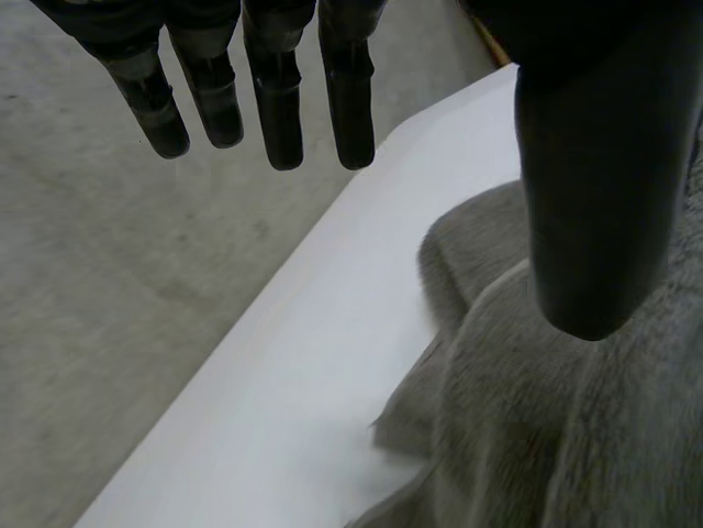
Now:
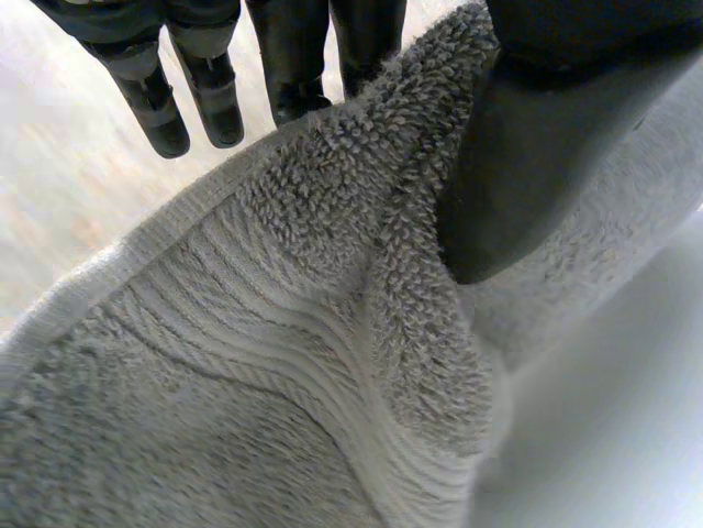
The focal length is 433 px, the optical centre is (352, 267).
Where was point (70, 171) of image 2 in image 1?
out of view
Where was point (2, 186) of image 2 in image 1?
out of view
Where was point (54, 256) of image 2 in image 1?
out of view
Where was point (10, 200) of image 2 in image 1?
out of view
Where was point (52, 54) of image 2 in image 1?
out of view
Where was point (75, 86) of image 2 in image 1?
out of view
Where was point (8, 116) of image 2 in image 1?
out of view
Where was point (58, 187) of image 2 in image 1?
out of view
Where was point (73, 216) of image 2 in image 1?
out of view
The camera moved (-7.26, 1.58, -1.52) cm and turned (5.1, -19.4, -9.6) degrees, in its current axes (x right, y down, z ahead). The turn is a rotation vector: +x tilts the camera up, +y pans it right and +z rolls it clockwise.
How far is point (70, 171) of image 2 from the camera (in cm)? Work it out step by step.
Same point in image 1: out of view, so can't triangulate
Depth by eye ≈ 57.9 cm
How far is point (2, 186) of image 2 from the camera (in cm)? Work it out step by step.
Same point in image 1: out of view, so can't triangulate
Depth by eye ≈ 54.9 cm
